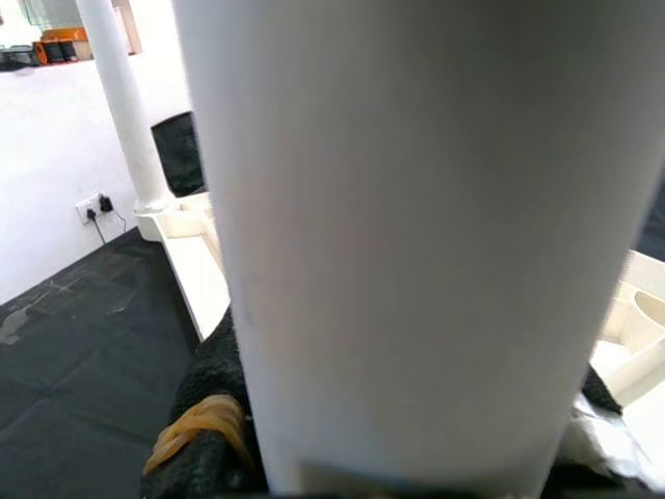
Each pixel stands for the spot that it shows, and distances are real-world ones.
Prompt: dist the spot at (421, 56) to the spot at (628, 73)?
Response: 0.020 meters

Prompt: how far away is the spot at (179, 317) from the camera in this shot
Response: 0.356 meters

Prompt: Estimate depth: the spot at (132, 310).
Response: 0.367 meters

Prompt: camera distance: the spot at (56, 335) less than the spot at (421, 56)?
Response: no

